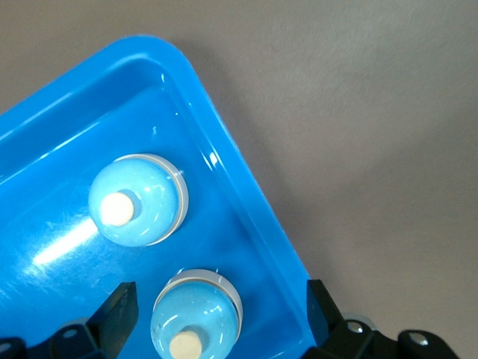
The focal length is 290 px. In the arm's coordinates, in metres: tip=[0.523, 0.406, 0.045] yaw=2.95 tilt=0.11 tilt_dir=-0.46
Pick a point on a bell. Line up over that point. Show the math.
Bell: pixel (196, 314)
Where the gripper would land: (232, 257)
Offset right in the image ≈ -0.019 m
Offset up in the image ≈ -0.025 m
Image right, in the arm's axes = (cos(yaw), sin(yaw)) = (cos(2.95), sin(2.95)) = (-0.982, 0.190)
Image up, in the arm's axes = (-sin(yaw), cos(yaw)) = (-0.190, -0.982)
Move = offset right × image right + offset up × image up = -0.019 × (-0.982, 0.190) + (-0.025) × (-0.190, -0.982) = (0.023, 0.021) m
Goal = tip + move = (0.523, 0.406) + (0.023, 0.021) = (0.546, 0.427) m
Distance to move = √(0.023² + 0.021²) = 0.031 m
Lined up before moving (within 0.02 m)? 0.031 ≥ 0.02, so no
